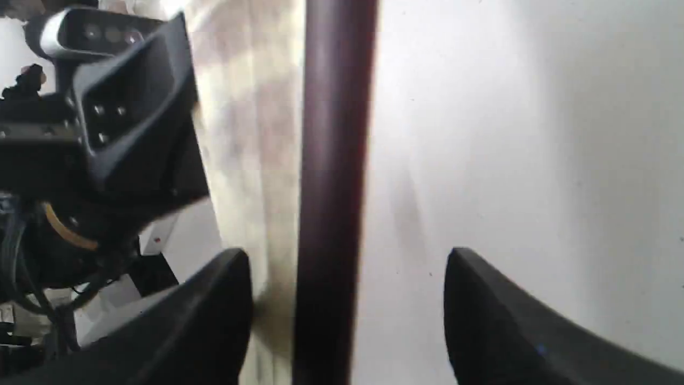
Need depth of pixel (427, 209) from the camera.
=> 0.285 meters.
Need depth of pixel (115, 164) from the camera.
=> 0.187 meters.
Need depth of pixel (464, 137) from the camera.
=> 0.260 meters.
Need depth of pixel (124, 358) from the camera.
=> 0.070 meters.
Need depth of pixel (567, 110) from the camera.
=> 0.206 meters.
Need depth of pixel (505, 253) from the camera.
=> 0.238 meters.
